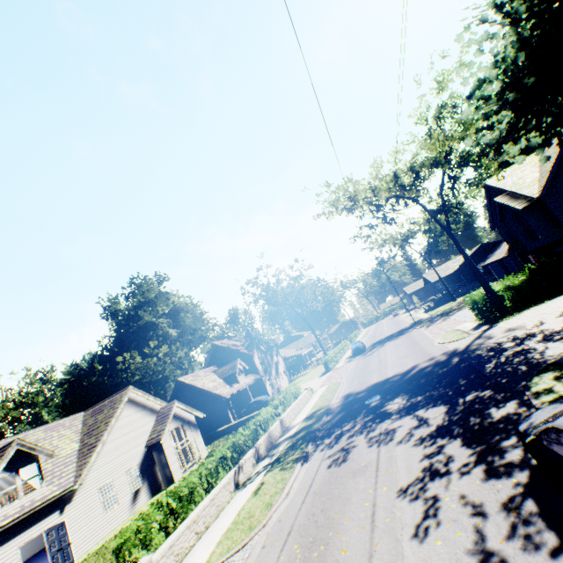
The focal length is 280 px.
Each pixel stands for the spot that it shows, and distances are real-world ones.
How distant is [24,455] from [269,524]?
15049 millimetres

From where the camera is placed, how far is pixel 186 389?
112ft

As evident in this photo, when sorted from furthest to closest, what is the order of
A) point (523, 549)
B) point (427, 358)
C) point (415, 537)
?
point (427, 358)
point (415, 537)
point (523, 549)

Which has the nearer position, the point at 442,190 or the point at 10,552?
the point at 10,552

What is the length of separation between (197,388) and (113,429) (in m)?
13.8

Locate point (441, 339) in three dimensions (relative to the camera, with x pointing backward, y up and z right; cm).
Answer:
(-2308, -480, 1309)

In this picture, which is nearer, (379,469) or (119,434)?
(379,469)

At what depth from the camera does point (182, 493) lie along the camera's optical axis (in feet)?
37.5

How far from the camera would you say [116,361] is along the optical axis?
54.2m

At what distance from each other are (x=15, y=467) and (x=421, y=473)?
776 inches

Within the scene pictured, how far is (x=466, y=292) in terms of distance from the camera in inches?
1913

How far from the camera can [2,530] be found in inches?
510

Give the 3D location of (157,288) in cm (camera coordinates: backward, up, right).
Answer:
(-6419, -170, -2838)

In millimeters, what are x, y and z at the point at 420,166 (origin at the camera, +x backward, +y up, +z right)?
(-22766, 9284, 11205)

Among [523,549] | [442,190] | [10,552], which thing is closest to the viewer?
[523,549]

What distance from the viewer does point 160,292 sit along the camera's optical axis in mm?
69375

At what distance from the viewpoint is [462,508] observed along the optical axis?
615 centimetres

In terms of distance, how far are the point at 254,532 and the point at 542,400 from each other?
9.71m

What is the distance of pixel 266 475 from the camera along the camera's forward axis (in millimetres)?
13117

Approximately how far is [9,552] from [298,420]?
1579cm

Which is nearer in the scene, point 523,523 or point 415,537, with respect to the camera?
point 523,523

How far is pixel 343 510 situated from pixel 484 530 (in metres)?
3.81

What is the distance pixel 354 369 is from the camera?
30.1 metres
